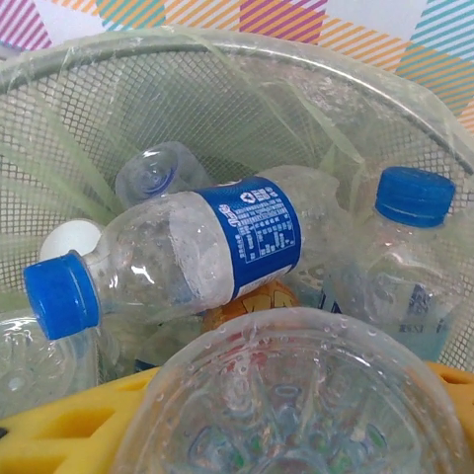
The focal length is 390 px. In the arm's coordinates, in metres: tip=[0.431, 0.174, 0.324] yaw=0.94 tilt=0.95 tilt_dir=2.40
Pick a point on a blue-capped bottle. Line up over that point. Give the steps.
Blue-capped bottle: at (392, 280)
Going straight down, the gripper lands at: (291, 384)
Error right in the image ≈ 0.055 m
Error up in the image ≈ 0.052 m
Image right, in the arm's axes = (cos(yaw), sin(yaw)) = (cos(0.94), sin(0.94)) = (0.590, 0.808)
Image up, in the arm's axes = (-sin(yaw), cos(yaw)) = (-0.808, 0.590)
Move = error right * image right + error up * image up = 0.055 * (0.590, 0.808) + 0.052 * (-0.808, 0.590) = (-0.010, 0.075) m
Target = tip + move = (0.431, 0.174) + (-0.010, 0.075) = (0.421, 0.249) m
Length of the move = sqrt((-0.010)^2 + 0.075^2) = 0.076 m
Already lined up (within 0.02 m)? 0.076 >= 0.02, so no
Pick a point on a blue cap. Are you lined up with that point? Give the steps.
Blue cap: at (60, 291)
Going straight down, the gripper lands at: (291, 384)
Error right in the image ≈ -0.076 m
Error up in the image ≈ 0.036 m
Image right, in the arm's axes = (cos(yaw), sin(yaw)) = (cos(0.94), sin(0.94)) = (0.590, 0.808)
Image up, in the arm's axes = (-sin(yaw), cos(yaw)) = (-0.808, 0.590)
Move = error right * image right + error up * image up = -0.076 * (0.590, 0.808) + 0.036 * (-0.808, 0.590) = (-0.074, -0.040) m
Target = tip + move = (0.431, 0.174) + (-0.074, -0.040) = (0.357, 0.134) m
Length of the move = sqrt((-0.074)^2 + (-0.040)^2) = 0.084 m
Lined up (within 0.02 m)? 0.084 >= 0.02, so no
